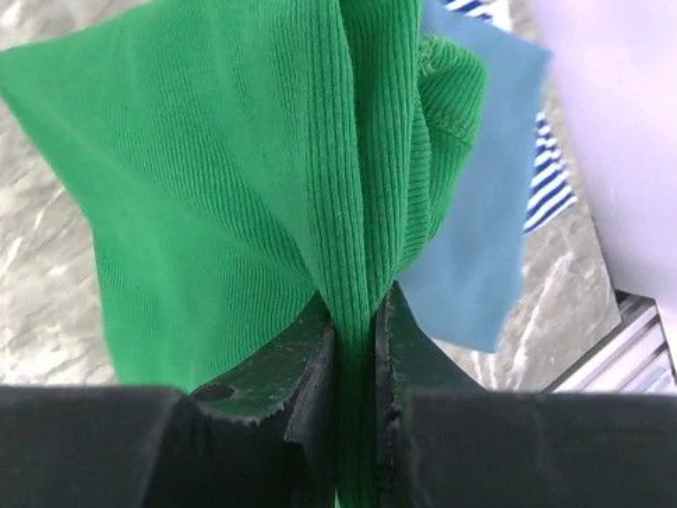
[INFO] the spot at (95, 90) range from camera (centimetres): 17.4
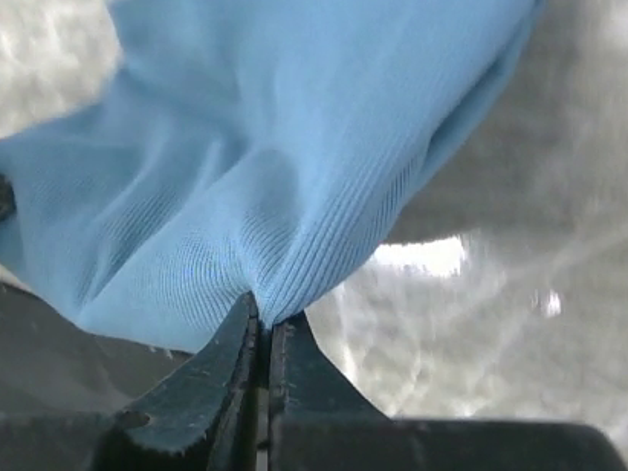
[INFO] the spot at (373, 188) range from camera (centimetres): 15.2
